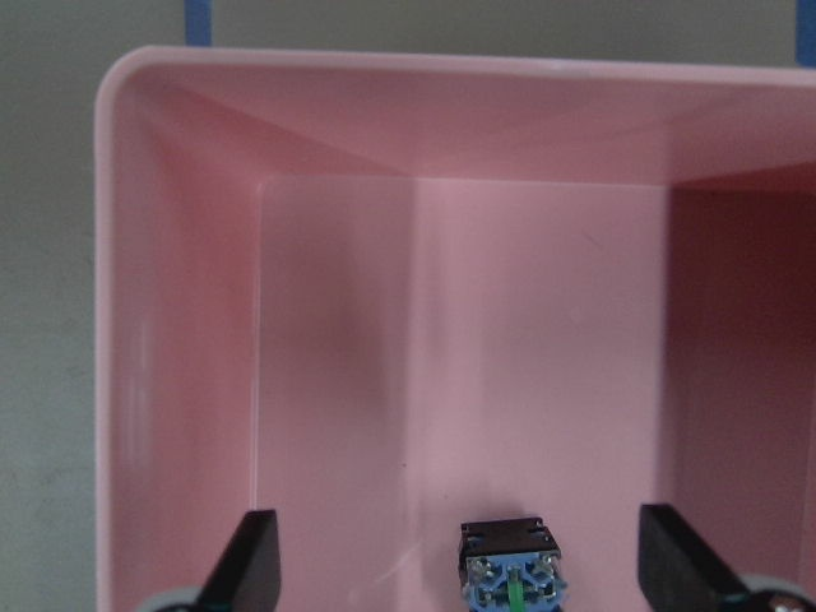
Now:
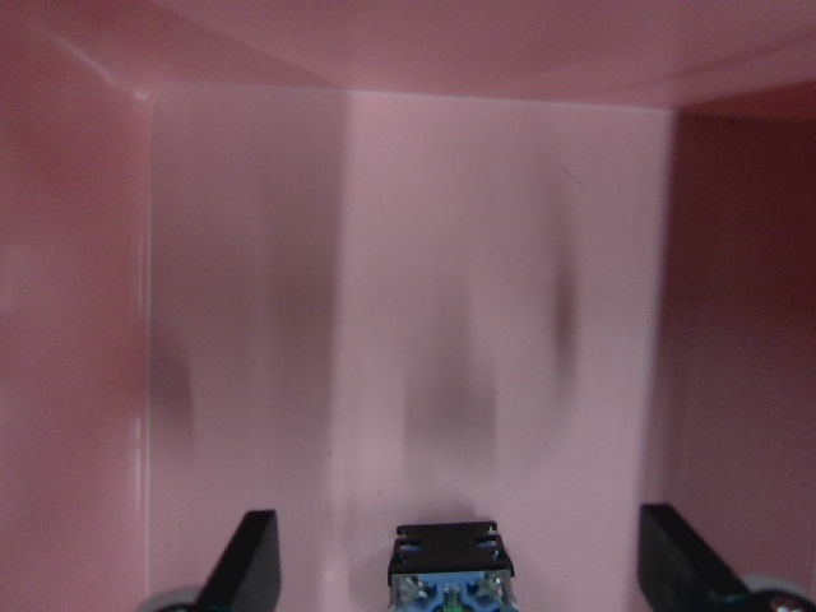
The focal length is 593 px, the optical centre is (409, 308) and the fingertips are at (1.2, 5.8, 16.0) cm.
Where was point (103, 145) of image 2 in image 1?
[232, 226]
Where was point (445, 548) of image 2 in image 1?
[505, 537]
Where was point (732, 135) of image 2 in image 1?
[714, 204]
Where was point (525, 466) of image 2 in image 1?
[563, 471]
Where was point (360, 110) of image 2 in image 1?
[424, 192]
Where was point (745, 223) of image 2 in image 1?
[730, 272]
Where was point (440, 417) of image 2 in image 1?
[491, 434]
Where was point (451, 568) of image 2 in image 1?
[513, 550]
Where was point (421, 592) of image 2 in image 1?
[488, 572]
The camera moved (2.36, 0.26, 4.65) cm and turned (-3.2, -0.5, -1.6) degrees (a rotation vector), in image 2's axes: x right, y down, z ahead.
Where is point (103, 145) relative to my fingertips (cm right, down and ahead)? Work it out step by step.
In image 1: (232, 226)
Lens distortion: small
Corrected for the turn = (232, 226) rotated by (3.2, 0.5, 1.6) degrees = (239, 187)
Shift in x = 239 - 103 = 136 px
Pixels from centre = 239 - 409 = -170 px
Depth = (focal length × move right - pixels from centre × move ahead) / shift = (593 × 2.36 - (-170) × 4.65) / 136 = (1399.48 - (-790.5)) / 136 = 2189.98 / 136 = 16.1 cm
Right of the camera = (x - centre x) × depth / focal length = (103 - 409) × 16.1 / 593 = -8.3 cm
Down from the camera = (y - centre y) × depth / focal length = (145 - 308) × 16.1 / 593 = -4.4 cm
Offset = (right, down, depth) - fingertips = (-8.3, -4.4, 16.1) - (1.2, 5.8, 16.0) = (-9.5, -10.2, 0.1) cm
Between the fingers? no
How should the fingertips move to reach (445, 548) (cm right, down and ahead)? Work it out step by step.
In image 1: (505, 537)
Lens distortion: small
Corrected for the turn = (505, 537) rotated by (3.2, 0.5, 1.6) degrees = (503, 503)
Shift in x = 503 - 445 = 58 px
Pixels from centre = 503 - 409 = 94 px
Depth = (focal length × move right - pixels from centre × move ahead) / shift = (593 × 2.36 - 94 × 4.65) / 58 = (1399.48 - 437.1) / 58 = 962.38 / 58 = 16.6 cm
Right of the camera = (x - centre x) × depth / focal length = (445 - 409) × 16.6 / 593 = 1.0 cm
Down from the camera = (y - centre y) × depth / focal length = (548 - 308) × 16.6 / 593 = 6.7 cm
Offset = (right, down, depth) - fingertips = (1.0, 6.7, 16.6) - (1.2, 5.8, 16.0) = (-0.2, 0.9, 0.6) cm
Between the fingers? maybe
